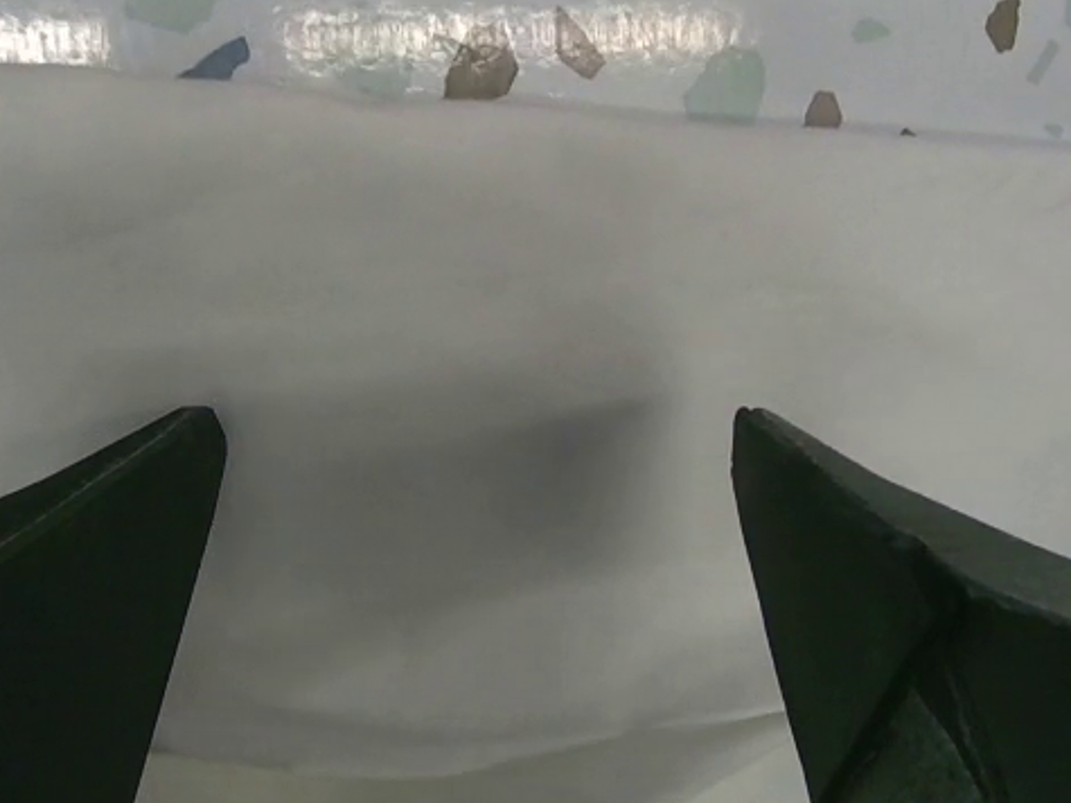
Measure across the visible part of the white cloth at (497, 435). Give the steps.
True size: about 13.2 cm
Edges: (471, 771), (524, 107)
Apparent size = sqrt((524 - 471)^2 + (771 - 107)^2) = 666 px
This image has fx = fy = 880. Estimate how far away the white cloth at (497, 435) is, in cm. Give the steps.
Distance from the camera = focal length * true size / apparent size = 880 * 13.2 / 666 = 17.4 cm
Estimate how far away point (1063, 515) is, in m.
0.209
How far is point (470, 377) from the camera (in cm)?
16.5
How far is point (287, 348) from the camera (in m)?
0.155
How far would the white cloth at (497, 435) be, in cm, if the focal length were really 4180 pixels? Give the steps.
Distance from the camera = focal length * true size / apparent size = 4180 * 13.2 / 666 = 82.8 cm
